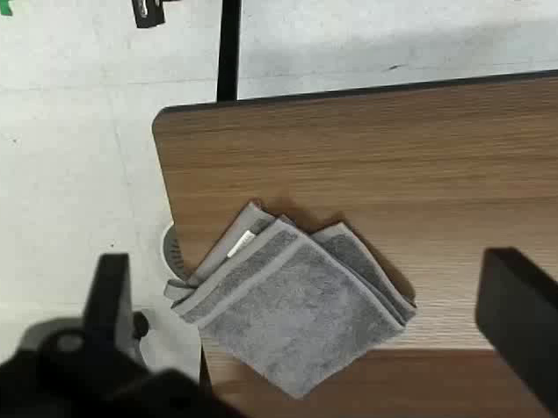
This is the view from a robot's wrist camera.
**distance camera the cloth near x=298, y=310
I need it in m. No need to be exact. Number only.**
0.7

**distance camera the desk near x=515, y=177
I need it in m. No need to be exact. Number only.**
0.6

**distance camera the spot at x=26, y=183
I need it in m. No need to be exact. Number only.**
1.5

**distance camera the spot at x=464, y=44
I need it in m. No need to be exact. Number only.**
1.2

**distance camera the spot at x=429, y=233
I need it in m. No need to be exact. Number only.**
0.6

